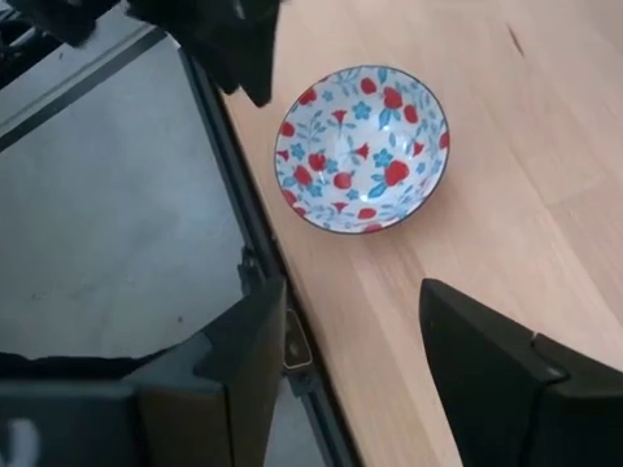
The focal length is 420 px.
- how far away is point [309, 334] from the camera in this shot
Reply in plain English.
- From the viewpoint of this photo, point [309, 334] is 13.3 inches away.
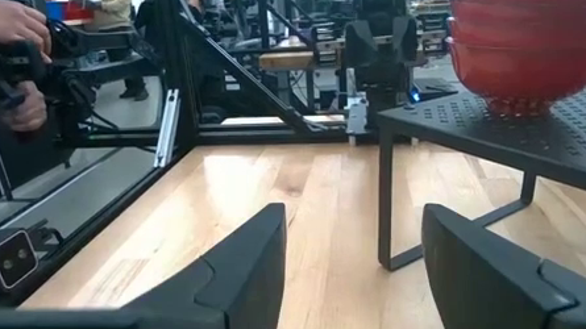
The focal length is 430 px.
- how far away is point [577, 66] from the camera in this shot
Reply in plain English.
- From the viewpoint of this photo, point [577, 66] is 11.4 inches away.
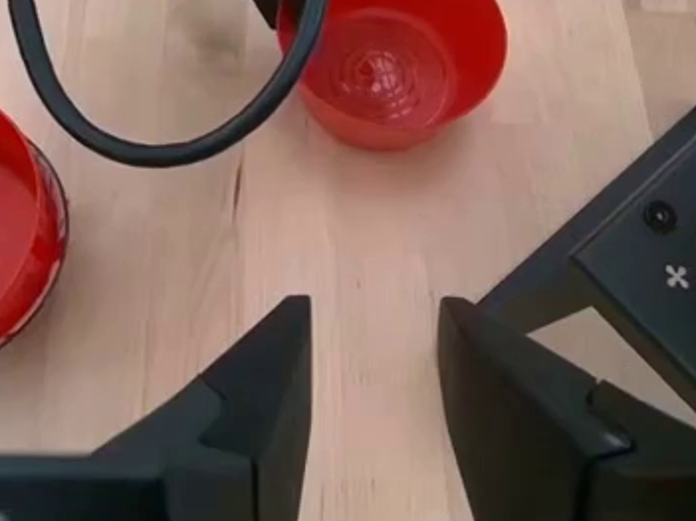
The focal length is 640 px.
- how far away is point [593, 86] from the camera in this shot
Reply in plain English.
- From the viewpoint of this photo, point [593, 86] is 15.8 inches away.
